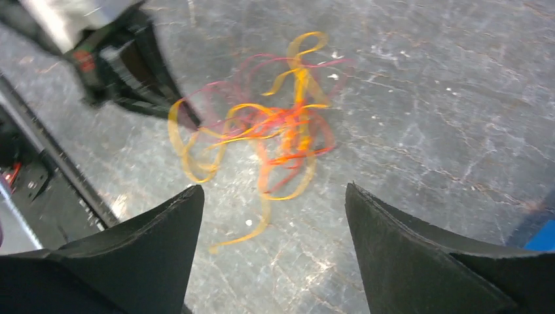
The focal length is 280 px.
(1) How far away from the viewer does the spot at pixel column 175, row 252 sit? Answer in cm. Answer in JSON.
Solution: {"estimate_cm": 11}
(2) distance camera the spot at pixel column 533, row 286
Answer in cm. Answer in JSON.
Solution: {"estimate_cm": 4}
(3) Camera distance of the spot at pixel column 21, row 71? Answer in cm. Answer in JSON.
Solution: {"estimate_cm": 50}
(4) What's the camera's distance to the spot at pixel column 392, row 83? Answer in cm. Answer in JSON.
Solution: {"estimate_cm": 31}
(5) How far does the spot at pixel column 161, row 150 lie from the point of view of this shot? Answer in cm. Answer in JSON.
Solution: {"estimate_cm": 40}
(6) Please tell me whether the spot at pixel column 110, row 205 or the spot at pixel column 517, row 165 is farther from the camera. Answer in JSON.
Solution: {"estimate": "spot at pixel column 110, row 205"}
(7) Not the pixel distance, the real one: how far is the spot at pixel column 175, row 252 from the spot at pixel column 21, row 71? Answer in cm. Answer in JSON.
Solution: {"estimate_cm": 61}
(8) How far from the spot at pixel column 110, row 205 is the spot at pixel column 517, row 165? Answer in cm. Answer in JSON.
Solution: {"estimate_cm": 51}
